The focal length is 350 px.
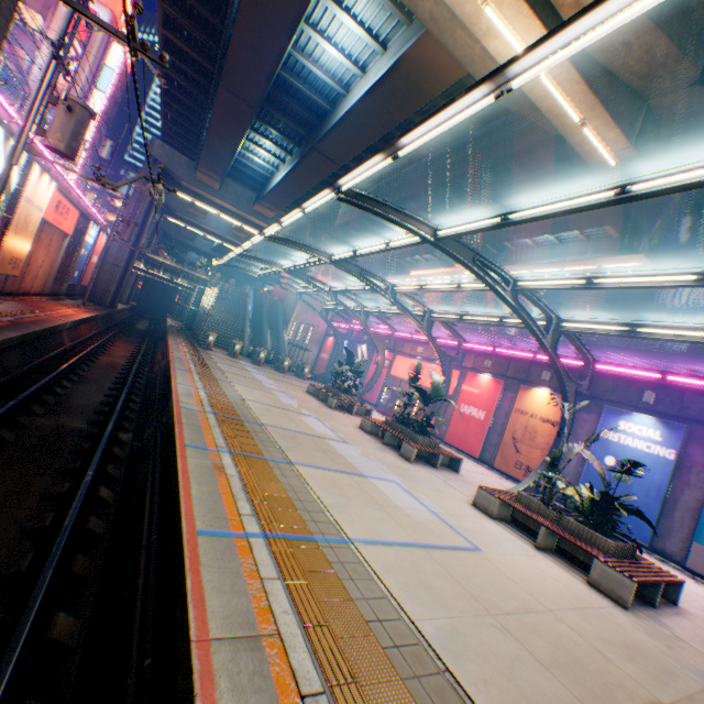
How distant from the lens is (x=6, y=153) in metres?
10.9

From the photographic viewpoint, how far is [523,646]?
4.51 metres

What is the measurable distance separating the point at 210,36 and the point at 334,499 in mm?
22225

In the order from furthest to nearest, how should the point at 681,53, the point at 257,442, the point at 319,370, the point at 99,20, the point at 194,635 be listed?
1. the point at 319,370
2. the point at 681,53
3. the point at 257,442
4. the point at 99,20
5. the point at 194,635

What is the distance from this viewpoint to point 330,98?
18641 millimetres

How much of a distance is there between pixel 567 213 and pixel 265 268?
70.0 meters

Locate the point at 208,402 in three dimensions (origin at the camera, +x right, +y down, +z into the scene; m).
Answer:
(-4.54, 1.58, 11.13)

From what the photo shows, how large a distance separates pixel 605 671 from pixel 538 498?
5.80m

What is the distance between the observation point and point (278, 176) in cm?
2753

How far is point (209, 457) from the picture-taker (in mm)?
6969

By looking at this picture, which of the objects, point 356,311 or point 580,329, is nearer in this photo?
point 580,329

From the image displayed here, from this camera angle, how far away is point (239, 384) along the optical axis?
16172 millimetres

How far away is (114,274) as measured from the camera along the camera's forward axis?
30.9 m

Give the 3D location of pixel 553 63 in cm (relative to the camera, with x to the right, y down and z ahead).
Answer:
(215, -308, 375)

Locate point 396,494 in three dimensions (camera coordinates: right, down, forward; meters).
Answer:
(1.10, 3.52, 8.70)

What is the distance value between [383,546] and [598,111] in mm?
13511

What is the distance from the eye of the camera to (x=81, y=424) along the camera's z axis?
929 cm

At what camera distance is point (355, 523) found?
630 centimetres

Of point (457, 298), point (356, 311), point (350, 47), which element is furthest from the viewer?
point (457, 298)

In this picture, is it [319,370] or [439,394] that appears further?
[319,370]

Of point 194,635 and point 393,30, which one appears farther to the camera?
point 393,30

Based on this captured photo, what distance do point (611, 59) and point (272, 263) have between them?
57.1 feet

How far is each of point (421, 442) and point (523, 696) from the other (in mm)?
10251
